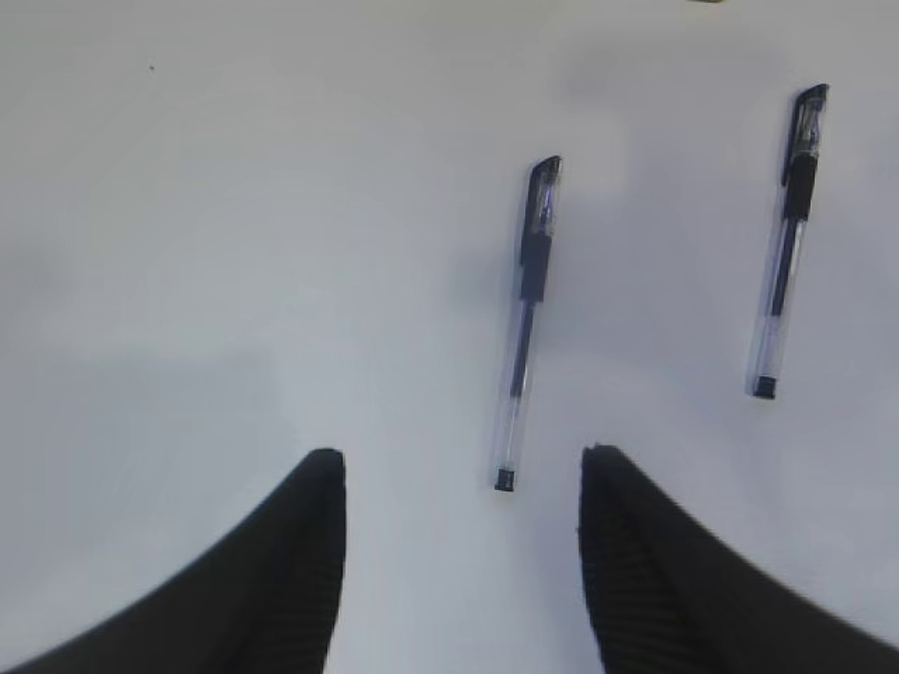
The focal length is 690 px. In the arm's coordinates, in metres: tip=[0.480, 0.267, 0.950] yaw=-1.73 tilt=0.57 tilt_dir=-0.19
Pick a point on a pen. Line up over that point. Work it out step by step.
Pen: at (801, 164)
Spot straight below the gripper: (449, 472)
Gap right in the image ≈ 0.160 m
Gap up in the image ≈ 0.138 m
Image right, in the arm's axes = (cos(yaw), sin(yaw)) = (cos(-1.73), sin(-1.73)) = (-0.159, -0.987)
Image up, in the arm's axes = (-sin(yaw), cos(yaw)) = (0.987, -0.159)
Move = gap right * image right + gap up * image up = 0.160 * (-0.159, -0.987) + 0.138 * (0.987, -0.159) = (0.111, -0.180) m
New position = tip + move = (0.480, 0.267) + (0.111, -0.180) = (0.591, 0.087) m
Length of the move = sqrt(0.111^2 + (-0.180)^2) = 0.211 m
Lined up already (within 0.02 m)? 0.211 >= 0.02, so no
